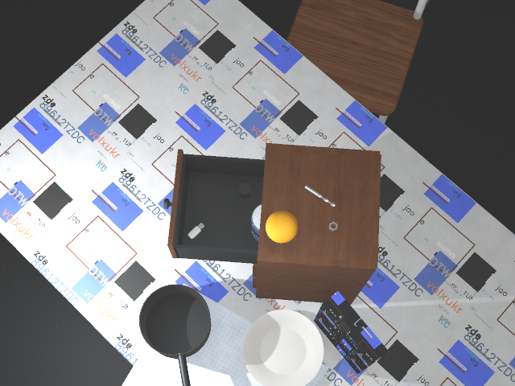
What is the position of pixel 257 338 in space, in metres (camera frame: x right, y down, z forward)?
(-0.001, 0.425, 2.386)

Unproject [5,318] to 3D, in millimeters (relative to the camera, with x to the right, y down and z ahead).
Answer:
(-944, 471, 3069)

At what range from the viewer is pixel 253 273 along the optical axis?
221.1 centimetres

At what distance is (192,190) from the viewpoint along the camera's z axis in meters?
2.160

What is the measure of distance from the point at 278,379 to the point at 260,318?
0.603 feet

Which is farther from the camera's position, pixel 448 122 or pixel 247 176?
pixel 448 122

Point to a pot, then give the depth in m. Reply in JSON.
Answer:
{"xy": [175, 323], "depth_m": 2.402}

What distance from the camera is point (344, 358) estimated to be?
237.5 cm

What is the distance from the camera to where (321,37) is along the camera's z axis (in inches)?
114.59

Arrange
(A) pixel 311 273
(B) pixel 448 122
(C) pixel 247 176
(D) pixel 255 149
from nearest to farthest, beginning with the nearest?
(A) pixel 311 273
(C) pixel 247 176
(D) pixel 255 149
(B) pixel 448 122

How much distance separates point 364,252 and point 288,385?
58.9cm

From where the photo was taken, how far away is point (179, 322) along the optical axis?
7.886ft

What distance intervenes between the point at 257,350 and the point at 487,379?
66.9cm

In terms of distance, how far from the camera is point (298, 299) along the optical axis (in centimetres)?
240.7

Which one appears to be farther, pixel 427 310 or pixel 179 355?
pixel 427 310

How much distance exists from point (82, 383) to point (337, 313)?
129.0 centimetres

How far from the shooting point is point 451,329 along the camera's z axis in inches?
94.82

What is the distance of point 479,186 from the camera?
3235 millimetres
